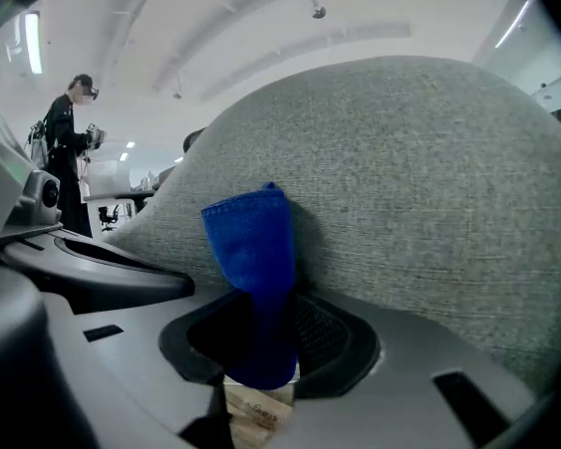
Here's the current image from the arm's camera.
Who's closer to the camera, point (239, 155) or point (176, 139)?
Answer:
Point (239, 155)
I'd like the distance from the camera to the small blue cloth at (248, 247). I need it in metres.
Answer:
About 0.09 m
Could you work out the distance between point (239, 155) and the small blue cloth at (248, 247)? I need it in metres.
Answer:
About 0.07 m
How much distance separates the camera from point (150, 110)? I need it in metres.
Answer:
About 2.62 m
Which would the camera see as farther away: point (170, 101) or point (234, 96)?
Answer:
Point (234, 96)
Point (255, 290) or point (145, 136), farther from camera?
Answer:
Point (145, 136)
